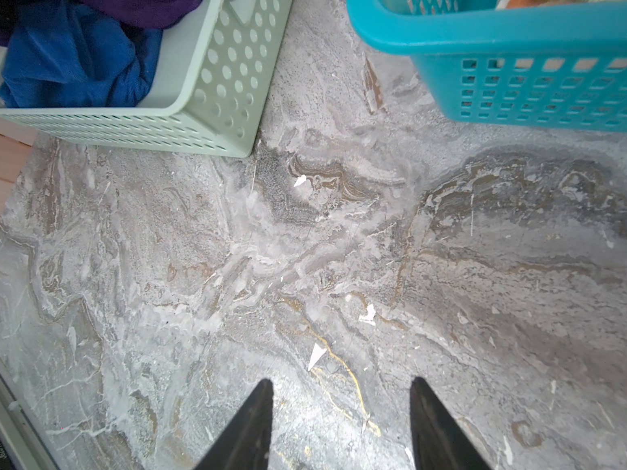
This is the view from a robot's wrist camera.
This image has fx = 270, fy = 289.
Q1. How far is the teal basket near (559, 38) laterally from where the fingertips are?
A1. 0.067 meters to the right

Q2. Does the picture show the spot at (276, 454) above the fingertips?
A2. No

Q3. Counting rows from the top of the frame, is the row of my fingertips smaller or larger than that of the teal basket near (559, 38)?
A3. Larger

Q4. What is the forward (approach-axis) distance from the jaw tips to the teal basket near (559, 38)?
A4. Roughly 0.036 meters

